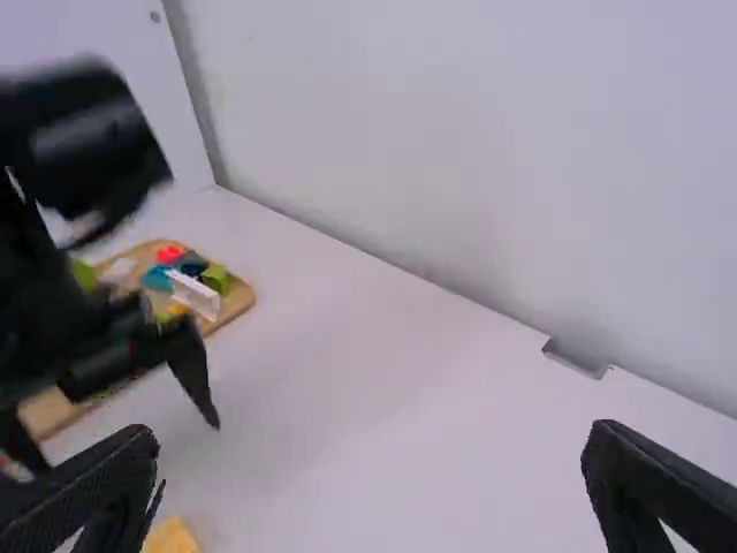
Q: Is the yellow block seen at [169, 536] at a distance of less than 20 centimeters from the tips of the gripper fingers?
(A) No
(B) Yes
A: A
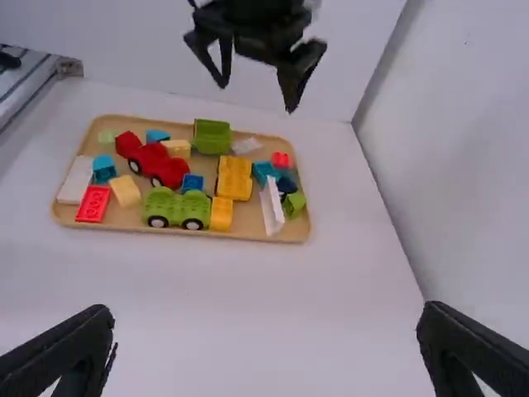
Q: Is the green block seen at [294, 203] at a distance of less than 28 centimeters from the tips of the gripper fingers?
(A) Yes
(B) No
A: B
